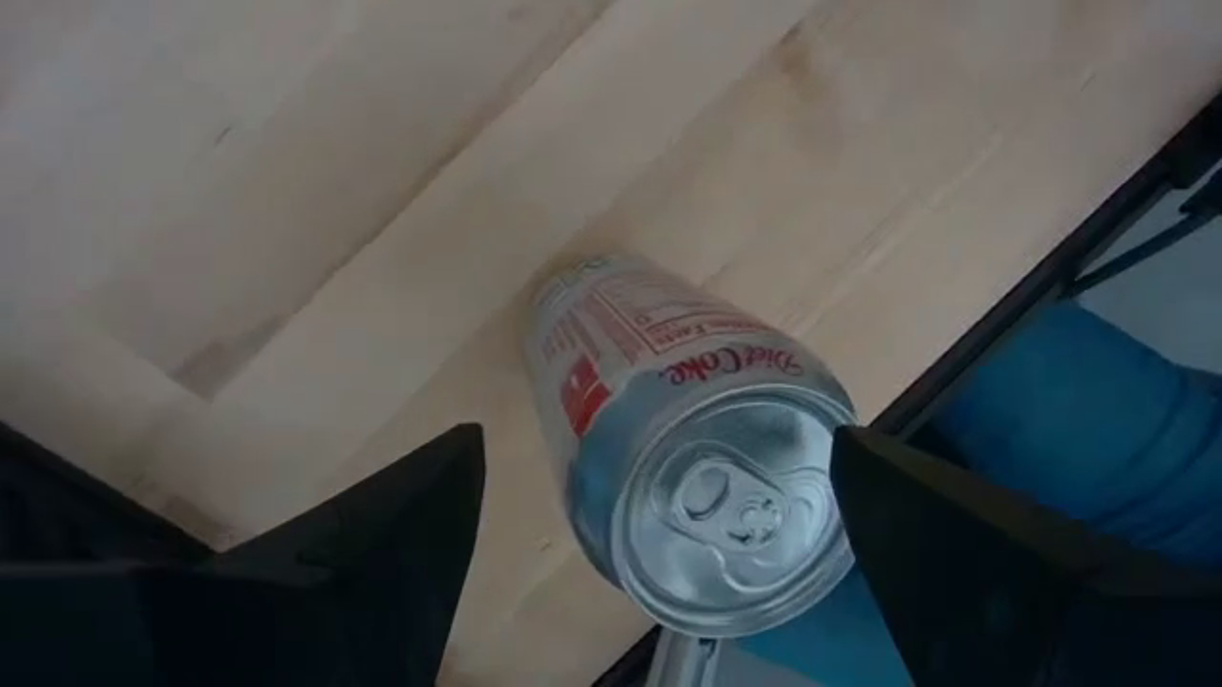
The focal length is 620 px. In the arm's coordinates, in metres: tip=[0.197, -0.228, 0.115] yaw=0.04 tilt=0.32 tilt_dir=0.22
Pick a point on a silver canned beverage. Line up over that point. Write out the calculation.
Silver canned beverage: at (694, 409)
Spot straight below the gripper: (669, 454)
Gap right in the image ≈ 0.004 m
Gap up in the image ≈ 0.008 m
Image right, in the arm's axes = (cos(yaw), sin(yaw)) = (cos(0.04), sin(0.04)) = (0.999, 0.040)
Image up, in the arm's axes = (-sin(yaw), cos(yaw)) = (-0.040, 0.999)
Move = gap right * image right + gap up * image up = 0.004 * (0.999, 0.040) + 0.008 * (-0.040, 0.999) = (0.004, 0.008) m
New position = tip + move = (0.197, -0.228) + (0.004, 0.008) = (0.201, -0.220) m
Length of the move = sqrt(0.004^2 + 0.008^2) = 0.009 m
Lined up to begin with (within 0.02 m)? 0.009 < 0.02, so yes
